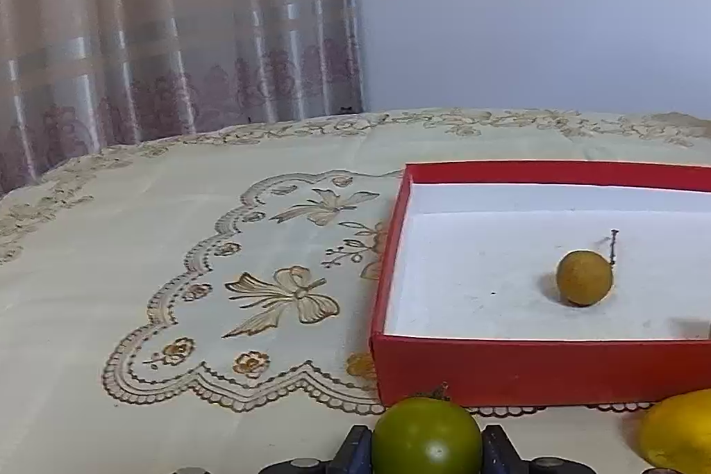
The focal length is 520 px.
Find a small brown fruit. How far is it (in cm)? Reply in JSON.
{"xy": [584, 277], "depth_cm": 23.4}
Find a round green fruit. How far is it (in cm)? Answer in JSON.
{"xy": [428, 453], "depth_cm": 13.0}
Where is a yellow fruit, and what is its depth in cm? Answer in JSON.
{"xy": [702, 434], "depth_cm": 15.1}
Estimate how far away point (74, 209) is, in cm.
42.0
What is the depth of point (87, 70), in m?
0.670
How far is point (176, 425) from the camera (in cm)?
19.2
